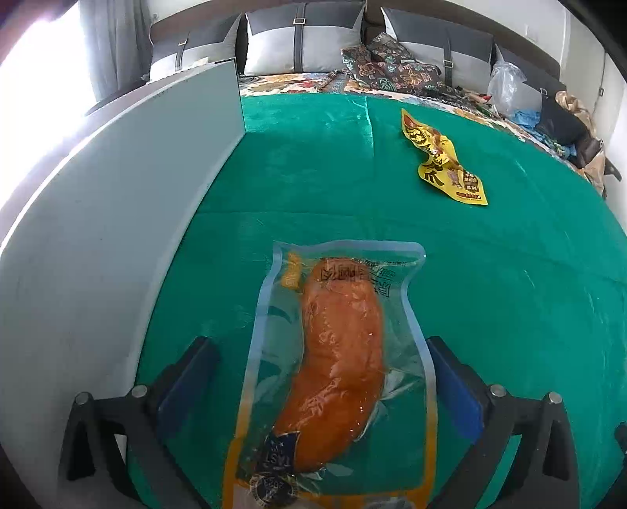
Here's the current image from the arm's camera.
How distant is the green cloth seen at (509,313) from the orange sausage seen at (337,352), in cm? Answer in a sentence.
Measured point to point, the orange sausage seen at (337,352) and the green cloth seen at (509,313) are 11.5cm apart.

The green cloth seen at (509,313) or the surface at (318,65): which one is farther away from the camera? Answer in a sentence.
Depth comparison of the green cloth seen at (509,313) and the surface at (318,65): the farther is the surface at (318,65).

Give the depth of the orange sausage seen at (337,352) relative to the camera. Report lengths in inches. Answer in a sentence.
In this image, the depth of the orange sausage seen at (337,352) is roughly 3.6in.

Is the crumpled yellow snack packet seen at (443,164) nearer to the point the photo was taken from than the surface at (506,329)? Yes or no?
no

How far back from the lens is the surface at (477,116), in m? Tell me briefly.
The surface at (477,116) sits 0.578m from the camera.

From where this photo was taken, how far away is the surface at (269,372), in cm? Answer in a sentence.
From the viewpoint of this photo, the surface at (269,372) is 10.1cm away.

